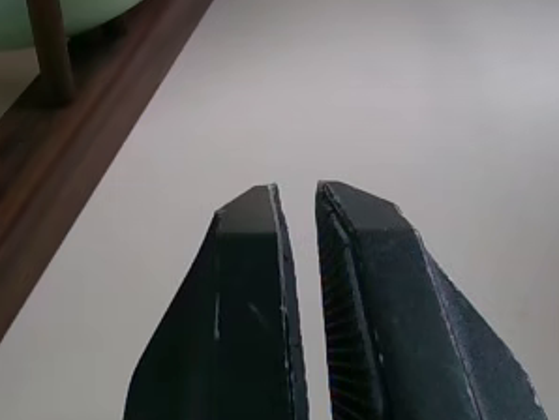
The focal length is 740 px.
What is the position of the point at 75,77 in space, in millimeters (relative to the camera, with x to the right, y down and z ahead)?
(-59, -39, 209)

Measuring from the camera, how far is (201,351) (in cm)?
6.9

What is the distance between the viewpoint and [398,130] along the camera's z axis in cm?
22.7

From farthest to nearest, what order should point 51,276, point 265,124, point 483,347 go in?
point 265,124, point 51,276, point 483,347

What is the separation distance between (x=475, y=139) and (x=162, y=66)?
0.340 ft

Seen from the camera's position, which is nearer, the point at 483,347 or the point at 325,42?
the point at 483,347

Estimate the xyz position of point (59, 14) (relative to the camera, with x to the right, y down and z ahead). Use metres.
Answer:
(-0.057, -0.050, 0.183)

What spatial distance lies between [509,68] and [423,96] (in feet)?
0.121

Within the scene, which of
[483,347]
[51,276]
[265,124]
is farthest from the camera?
[265,124]

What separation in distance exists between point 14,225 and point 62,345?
3.0 centimetres

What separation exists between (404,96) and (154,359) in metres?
0.185

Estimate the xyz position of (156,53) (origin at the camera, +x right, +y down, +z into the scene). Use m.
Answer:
(-0.040, -0.052, 0.239)

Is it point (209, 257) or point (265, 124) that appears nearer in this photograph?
point (209, 257)

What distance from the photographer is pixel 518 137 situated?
0.226 m

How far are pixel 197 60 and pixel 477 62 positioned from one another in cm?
9.7

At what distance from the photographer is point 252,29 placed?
26.9 cm

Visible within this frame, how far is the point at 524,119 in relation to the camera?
23.3 cm

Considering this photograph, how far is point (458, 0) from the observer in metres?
0.289

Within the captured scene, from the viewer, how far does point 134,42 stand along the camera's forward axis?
227 mm

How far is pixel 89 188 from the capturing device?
0.202m

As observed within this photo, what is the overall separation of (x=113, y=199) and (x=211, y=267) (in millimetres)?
129

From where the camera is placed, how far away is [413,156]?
218 mm

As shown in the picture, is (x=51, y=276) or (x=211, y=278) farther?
(x=51, y=276)
